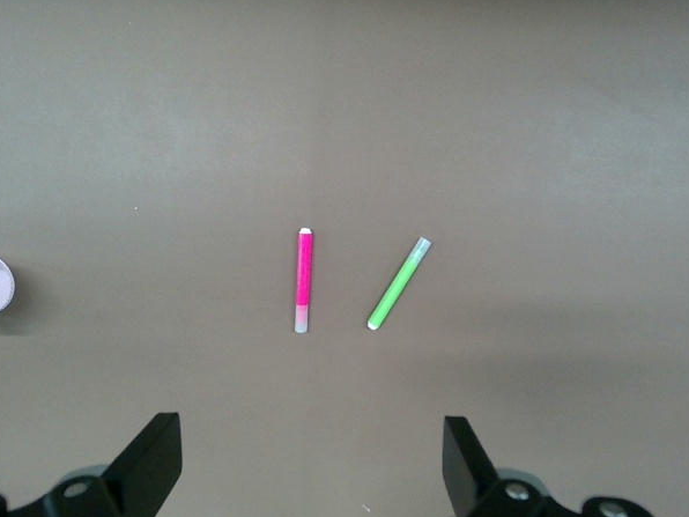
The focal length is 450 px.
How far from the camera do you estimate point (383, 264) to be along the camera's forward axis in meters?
0.568

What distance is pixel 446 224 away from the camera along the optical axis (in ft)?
1.836

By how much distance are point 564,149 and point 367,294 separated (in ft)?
0.988

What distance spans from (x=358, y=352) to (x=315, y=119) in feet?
0.980

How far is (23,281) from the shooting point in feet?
1.912

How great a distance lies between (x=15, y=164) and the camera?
56.5 centimetres

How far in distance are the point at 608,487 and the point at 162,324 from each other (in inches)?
25.17

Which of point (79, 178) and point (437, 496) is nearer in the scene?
point (79, 178)

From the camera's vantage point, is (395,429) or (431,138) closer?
(431,138)

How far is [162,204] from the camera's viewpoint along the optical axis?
56.6 centimetres

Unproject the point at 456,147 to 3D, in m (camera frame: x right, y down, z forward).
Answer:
(0.136, -0.136, 0.548)

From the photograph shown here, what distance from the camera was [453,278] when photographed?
22.34 inches

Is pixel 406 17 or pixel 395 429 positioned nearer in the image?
pixel 406 17

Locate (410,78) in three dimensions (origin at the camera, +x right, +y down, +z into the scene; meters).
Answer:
(0.080, -0.217, 0.539)

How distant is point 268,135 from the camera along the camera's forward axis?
55.2 centimetres

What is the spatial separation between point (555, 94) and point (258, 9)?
371 millimetres

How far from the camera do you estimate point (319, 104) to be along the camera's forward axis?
54.6 centimetres

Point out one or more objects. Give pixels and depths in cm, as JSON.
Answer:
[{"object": "green pen", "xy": [398, 285], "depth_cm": 56.0}]
